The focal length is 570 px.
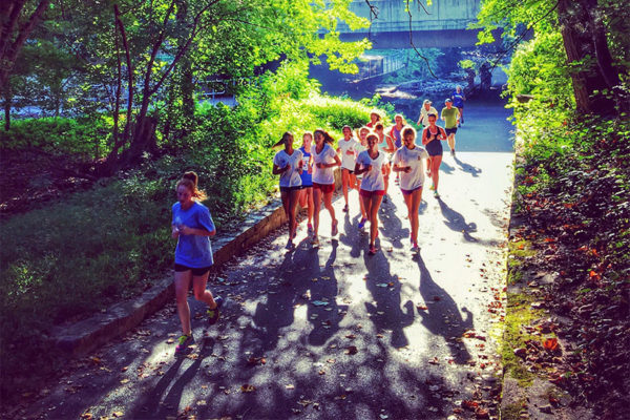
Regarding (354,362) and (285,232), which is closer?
(354,362)

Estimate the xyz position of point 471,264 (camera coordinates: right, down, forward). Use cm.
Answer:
(244, 84, 889)

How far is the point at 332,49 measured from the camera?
20156 millimetres

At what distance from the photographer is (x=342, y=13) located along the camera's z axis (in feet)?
63.9

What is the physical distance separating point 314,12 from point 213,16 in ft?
20.7

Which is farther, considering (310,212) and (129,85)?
(129,85)

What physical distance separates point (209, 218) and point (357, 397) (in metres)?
2.41

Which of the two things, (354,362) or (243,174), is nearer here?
(354,362)

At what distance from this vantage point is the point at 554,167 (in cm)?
1073

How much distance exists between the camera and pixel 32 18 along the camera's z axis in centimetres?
611

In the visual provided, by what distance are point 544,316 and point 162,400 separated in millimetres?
3832

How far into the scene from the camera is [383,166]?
10352mm

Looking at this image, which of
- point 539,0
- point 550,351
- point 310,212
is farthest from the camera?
point 539,0

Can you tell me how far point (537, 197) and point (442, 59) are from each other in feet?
186

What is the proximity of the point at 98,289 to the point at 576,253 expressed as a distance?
5.91 metres

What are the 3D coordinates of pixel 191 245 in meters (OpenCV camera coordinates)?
(-1.32, 0.38, 6.11)

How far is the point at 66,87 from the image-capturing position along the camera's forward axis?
547 inches

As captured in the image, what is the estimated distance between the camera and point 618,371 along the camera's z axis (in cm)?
438

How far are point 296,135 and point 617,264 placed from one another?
12.0m

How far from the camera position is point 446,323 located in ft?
21.9

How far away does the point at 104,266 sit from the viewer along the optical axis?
765 cm

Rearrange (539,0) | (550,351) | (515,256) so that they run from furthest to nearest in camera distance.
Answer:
(539,0)
(515,256)
(550,351)

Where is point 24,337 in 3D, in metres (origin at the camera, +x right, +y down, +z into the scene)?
(-2.93, 1.29, 5.77)
